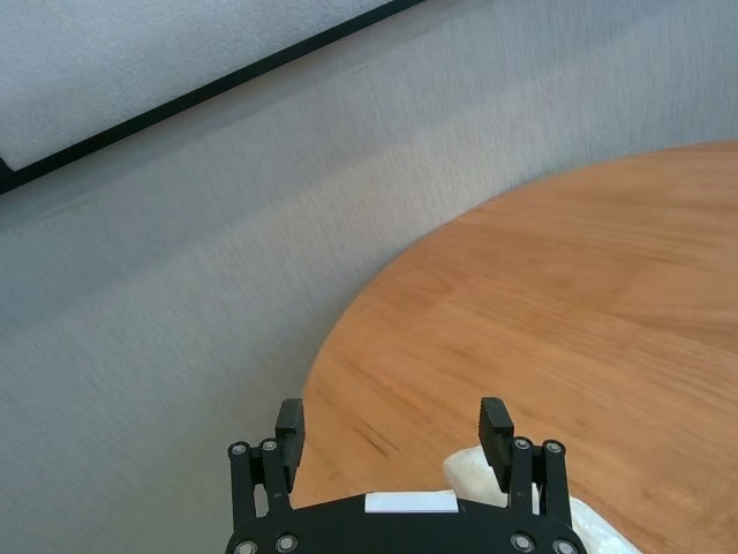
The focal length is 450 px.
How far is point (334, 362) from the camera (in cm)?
42.2
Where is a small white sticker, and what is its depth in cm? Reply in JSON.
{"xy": [411, 503], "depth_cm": 10.5}
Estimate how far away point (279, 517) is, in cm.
10.2
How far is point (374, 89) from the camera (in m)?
0.475
